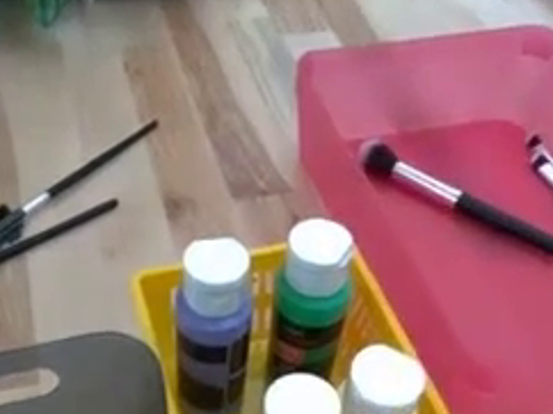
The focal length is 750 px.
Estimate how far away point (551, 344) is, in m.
0.41
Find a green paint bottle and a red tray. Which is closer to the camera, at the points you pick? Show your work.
Green paint bottle: pixel (314, 282), depth ≈ 31.3 cm
Red tray: pixel (542, 339), depth ≈ 41.2 cm
Depths: 31.3 < 41.2
Closer: green paint bottle
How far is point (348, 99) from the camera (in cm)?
49.4
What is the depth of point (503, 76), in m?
0.52
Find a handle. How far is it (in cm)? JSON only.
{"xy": [476, 209], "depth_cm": 46.1}
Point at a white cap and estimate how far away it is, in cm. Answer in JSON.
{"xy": [302, 403], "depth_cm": 25.9}
